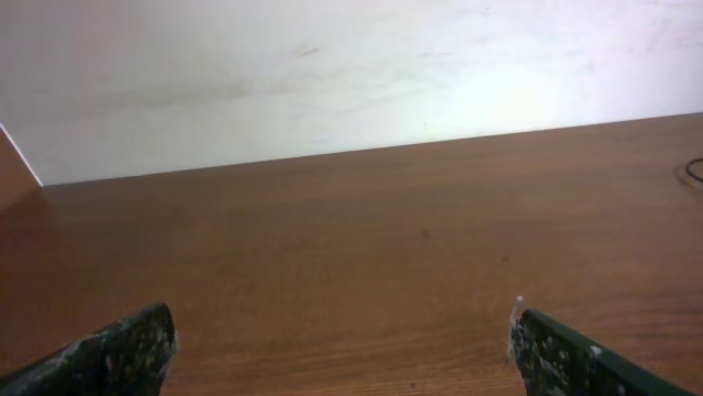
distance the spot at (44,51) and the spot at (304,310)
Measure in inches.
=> Around 22.5 inches.
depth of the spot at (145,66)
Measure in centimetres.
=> 54.9 centimetres or so.
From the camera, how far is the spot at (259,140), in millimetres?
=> Somewhere near 616 millimetres.
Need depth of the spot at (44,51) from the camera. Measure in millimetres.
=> 533 millimetres from the camera.
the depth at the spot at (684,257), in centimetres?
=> It's roughly 33.1 centimetres from the lens.
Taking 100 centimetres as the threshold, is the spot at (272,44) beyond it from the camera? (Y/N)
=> N
